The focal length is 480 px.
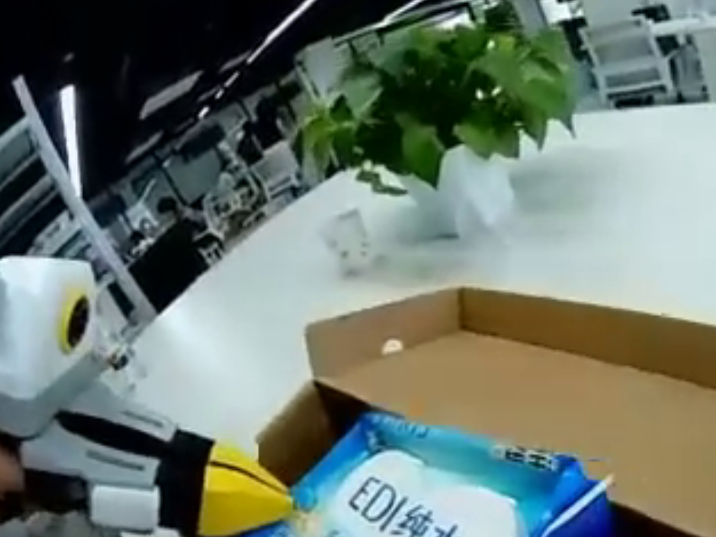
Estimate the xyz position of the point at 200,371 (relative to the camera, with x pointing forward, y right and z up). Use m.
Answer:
(0.805, -0.282, -0.162)

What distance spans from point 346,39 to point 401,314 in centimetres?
646.5

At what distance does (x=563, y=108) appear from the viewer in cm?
54.8

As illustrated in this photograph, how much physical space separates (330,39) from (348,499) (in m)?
6.683

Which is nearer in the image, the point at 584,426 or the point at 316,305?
the point at 584,426

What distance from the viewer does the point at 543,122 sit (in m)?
0.607

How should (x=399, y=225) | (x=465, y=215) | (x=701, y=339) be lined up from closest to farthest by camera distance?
(x=701, y=339) → (x=465, y=215) → (x=399, y=225)

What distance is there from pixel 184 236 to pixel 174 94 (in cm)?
374.7

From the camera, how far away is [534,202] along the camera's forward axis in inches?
26.28

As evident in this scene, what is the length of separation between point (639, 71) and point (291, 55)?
183.41 inches

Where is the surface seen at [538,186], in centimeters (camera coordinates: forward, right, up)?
(72.2, 27.6, 13.8)

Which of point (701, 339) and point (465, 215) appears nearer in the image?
point (701, 339)

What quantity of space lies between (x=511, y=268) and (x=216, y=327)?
661 millimetres

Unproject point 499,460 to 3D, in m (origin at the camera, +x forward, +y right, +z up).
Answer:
(0.147, 0.046, -0.064)

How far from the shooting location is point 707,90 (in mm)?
2283

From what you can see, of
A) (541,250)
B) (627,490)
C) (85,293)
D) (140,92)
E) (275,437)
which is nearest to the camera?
(627,490)

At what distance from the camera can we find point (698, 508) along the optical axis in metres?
0.124

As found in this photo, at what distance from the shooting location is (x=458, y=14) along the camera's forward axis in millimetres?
5633

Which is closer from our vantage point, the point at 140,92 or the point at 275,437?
the point at 275,437

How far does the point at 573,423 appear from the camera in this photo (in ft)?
0.710

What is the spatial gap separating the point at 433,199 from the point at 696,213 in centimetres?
34.8

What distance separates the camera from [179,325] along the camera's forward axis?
47.61 inches

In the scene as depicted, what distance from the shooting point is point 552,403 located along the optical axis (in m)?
0.249
